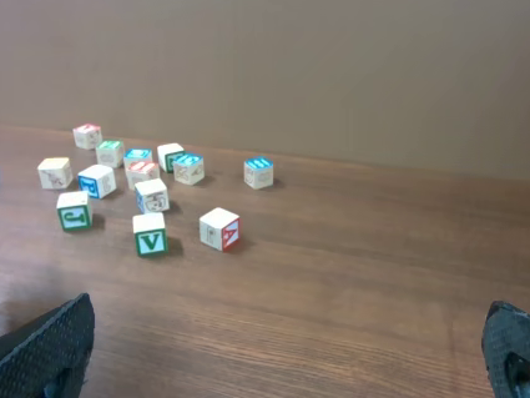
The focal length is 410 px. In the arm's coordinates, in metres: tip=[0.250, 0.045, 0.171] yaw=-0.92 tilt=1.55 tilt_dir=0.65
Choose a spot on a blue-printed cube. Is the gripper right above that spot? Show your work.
Blue-printed cube: pixel (258, 166)
Spot straight below the gripper: below the picture
Gap right in the picture: about -0.035 m
Gap up in the picture: about 0.405 m
Picture right, in the arm's axes = (cos(yaw), sin(yaw)) = (cos(-0.92), sin(-0.92)) = (0.606, -0.796)
Picture up, in the arm's axes = (-sin(yaw), cos(yaw)) = (0.796, 0.606)
Move = gap right * picture right + gap up * picture up = -0.035 * (0.606, -0.796) + 0.405 * (0.796, 0.606) = (0.301, 0.273) m
New position = tip + move = (0.250, 0.045) + (0.301, 0.273) = (0.551, 0.318) m
Length of the move = sqrt(0.301^2 + 0.273^2) = 0.406 m
Lined up (within 0.02 m)? 0.406 >= 0.02, so no
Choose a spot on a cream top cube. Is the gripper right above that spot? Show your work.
Cream top cube: pixel (147, 222)
Spot straight below the gripper: below the picture
Gap right in the picture: about -0.134 m
Gap up in the picture: about 0.265 m
Picture right, in the arm's axes = (cos(yaw), sin(yaw)) = (cos(-0.92), sin(-0.92)) = (0.606, -0.796)
Picture up, in the arm's axes = (-sin(yaw), cos(yaw)) = (0.796, 0.606)
Move = gap right * picture right + gap up * picture up = -0.134 * (0.606, -0.796) + 0.265 * (0.796, 0.606) = (0.130, 0.267) m
New position = tip + move = (0.250, 0.045) + (0.130, 0.267) = (0.380, 0.312) m
Length of the move = sqrt(0.130^2 + 0.267^2) = 0.297 m
Lined up (within 0.02 m)? 0.297 >= 0.02, so no
